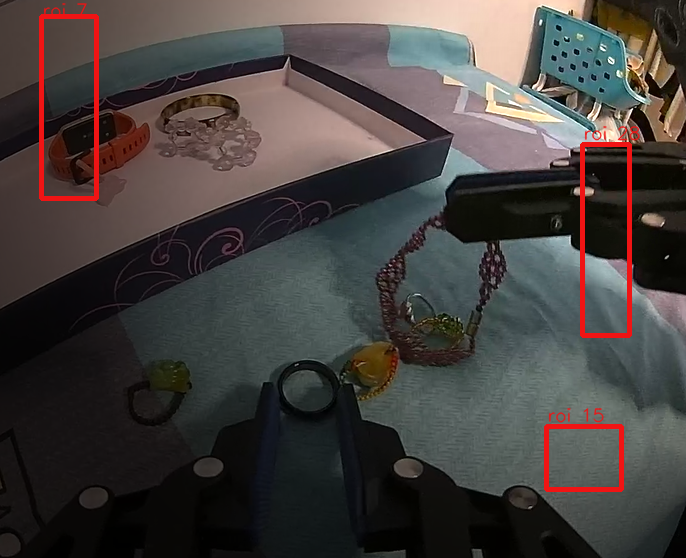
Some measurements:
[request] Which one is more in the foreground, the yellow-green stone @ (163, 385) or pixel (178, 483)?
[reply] pixel (178, 483)
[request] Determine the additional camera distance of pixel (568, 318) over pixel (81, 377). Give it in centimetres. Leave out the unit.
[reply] 5.6
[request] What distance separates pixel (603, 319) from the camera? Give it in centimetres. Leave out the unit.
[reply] 17.5
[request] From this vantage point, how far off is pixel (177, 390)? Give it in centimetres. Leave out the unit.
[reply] 11.7
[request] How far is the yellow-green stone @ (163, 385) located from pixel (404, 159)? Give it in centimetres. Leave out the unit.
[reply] 16.3
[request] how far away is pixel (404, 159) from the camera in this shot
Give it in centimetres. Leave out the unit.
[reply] 20.0
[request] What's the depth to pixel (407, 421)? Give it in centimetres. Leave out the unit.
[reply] 12.7
